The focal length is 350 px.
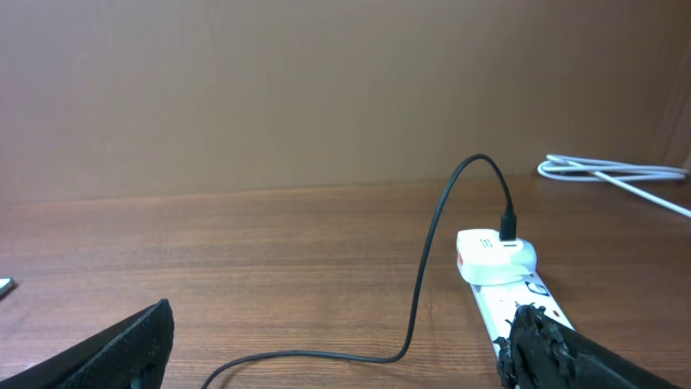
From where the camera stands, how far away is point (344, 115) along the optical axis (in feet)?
1.922

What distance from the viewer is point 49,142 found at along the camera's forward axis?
63.0 centimetres

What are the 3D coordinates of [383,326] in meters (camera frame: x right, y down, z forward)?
(0.039, 0.125, 0.328)

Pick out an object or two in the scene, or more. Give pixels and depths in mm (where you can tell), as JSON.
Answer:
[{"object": "cable", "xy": [419, 282]}, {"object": "strip", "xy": [509, 290], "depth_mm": 322}]

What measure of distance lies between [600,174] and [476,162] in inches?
7.30

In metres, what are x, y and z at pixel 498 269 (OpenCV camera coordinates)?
(0.145, 0.071, 0.325)

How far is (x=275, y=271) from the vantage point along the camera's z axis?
16.51 inches

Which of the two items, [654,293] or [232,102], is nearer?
[654,293]

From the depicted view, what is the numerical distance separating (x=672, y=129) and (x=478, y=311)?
0.518m

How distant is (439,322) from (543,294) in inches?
3.81

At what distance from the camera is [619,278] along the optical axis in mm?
358

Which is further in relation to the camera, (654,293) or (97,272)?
(97,272)

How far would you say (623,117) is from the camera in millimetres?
564

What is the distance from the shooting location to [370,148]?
24.05 inches

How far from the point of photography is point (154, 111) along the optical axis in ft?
1.955

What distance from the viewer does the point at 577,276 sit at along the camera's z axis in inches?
14.43

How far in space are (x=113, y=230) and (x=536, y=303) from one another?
0.586m

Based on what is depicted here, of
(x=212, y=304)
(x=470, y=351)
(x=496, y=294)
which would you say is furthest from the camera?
(x=212, y=304)
